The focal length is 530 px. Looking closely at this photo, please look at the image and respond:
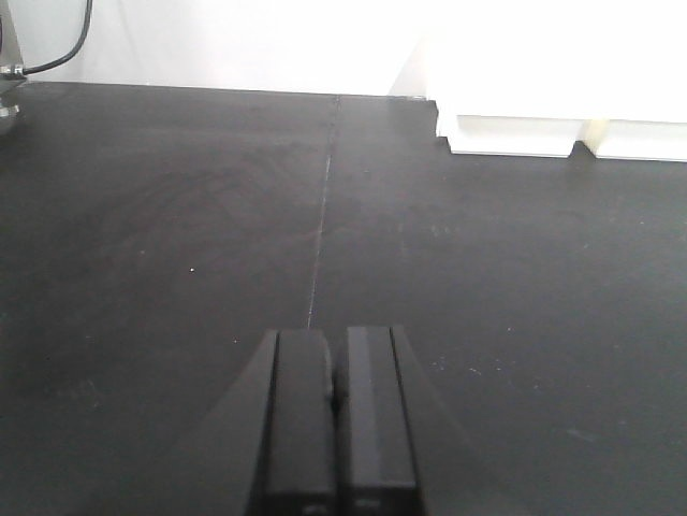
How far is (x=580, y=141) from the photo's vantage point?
622mm

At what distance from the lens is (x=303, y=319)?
35.2 cm

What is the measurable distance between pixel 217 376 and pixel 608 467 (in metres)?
0.213

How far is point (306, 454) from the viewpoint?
3.10 inches

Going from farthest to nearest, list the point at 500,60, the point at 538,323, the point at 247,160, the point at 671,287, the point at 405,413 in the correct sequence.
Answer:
the point at 500,60 → the point at 247,160 → the point at 671,287 → the point at 538,323 → the point at 405,413

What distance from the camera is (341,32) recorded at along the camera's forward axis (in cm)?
74.1

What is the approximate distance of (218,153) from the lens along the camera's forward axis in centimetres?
57.6

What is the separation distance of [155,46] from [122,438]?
635 millimetres

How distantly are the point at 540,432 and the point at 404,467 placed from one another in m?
0.244

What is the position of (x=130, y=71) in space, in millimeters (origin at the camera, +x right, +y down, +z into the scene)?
(-296, -239, 780)

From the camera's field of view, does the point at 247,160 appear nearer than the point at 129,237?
No

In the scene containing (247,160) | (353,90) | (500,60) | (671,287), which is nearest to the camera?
(671,287)

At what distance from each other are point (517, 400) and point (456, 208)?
223 millimetres

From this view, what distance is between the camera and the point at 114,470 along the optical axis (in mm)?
258

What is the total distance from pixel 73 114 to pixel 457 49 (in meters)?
0.510

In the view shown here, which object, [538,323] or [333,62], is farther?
[333,62]

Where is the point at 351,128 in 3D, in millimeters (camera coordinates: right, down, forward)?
(24, -130, 647)

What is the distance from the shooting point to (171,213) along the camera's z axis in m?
0.465

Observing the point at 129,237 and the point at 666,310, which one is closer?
the point at 666,310

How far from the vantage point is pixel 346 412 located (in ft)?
0.288

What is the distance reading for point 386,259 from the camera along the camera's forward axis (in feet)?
1.358

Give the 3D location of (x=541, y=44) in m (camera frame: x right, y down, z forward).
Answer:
(0.287, -0.260, 0.728)

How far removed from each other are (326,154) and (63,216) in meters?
0.267
